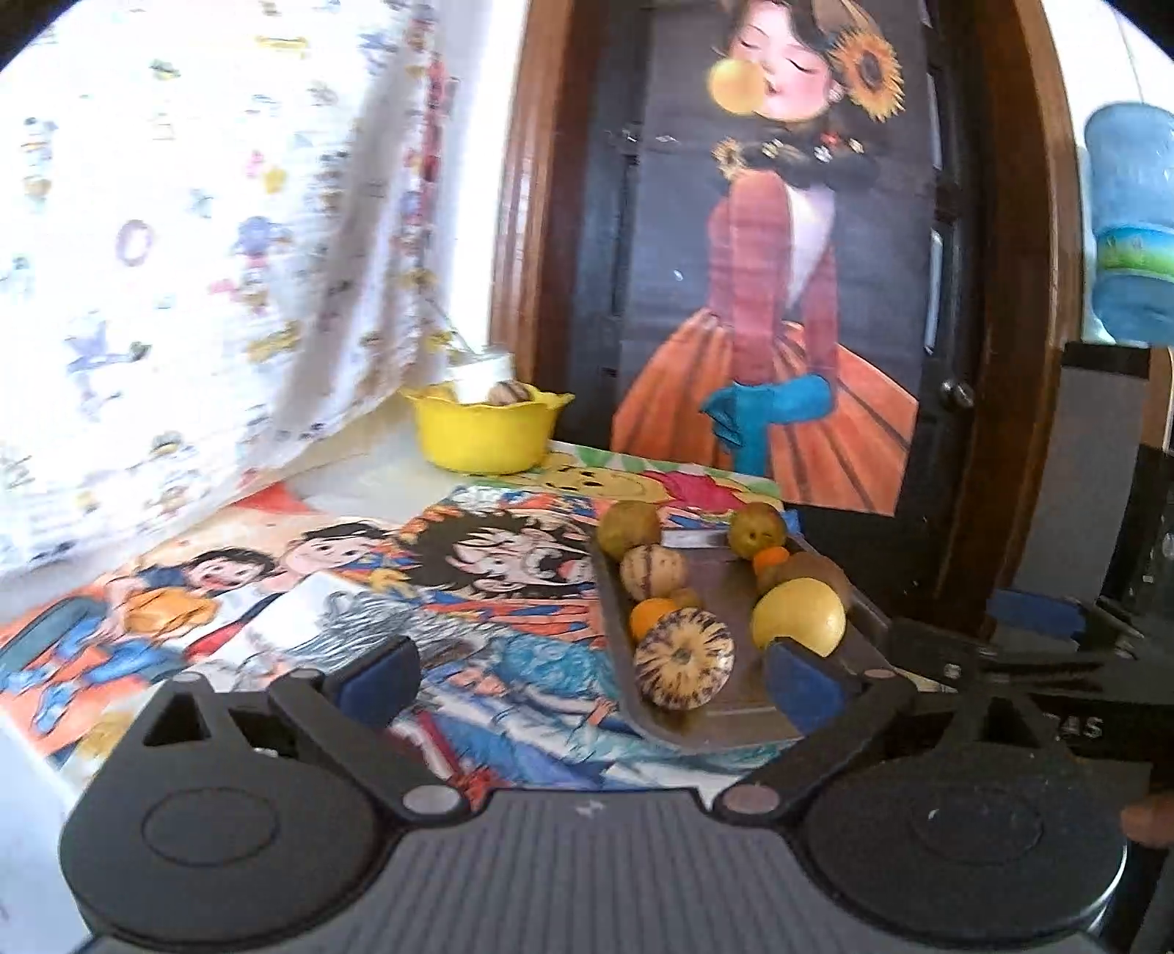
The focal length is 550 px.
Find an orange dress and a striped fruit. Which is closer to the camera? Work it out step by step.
Orange dress: pixel (845, 461), depth ≈ 98.9 cm
Striped fruit: pixel (682, 664), depth ≈ 25.9 cm
Depths: 25.9 < 98.9
Closer to the camera: striped fruit
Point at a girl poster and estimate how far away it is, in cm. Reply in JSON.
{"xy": [789, 216], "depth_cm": 86.7}
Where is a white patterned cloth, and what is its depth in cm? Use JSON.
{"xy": [218, 177], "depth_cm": 28.4}
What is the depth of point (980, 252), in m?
0.813
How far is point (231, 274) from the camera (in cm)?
33.0
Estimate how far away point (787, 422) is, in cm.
98.5
